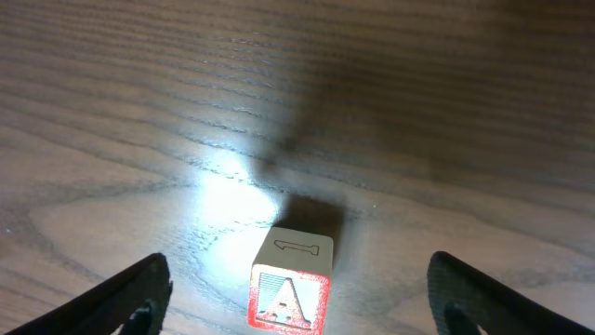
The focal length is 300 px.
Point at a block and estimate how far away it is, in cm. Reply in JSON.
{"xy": [292, 266], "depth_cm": 11.1}
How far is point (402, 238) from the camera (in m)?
0.132
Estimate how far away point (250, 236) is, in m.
0.142
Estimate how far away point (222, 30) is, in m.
0.120
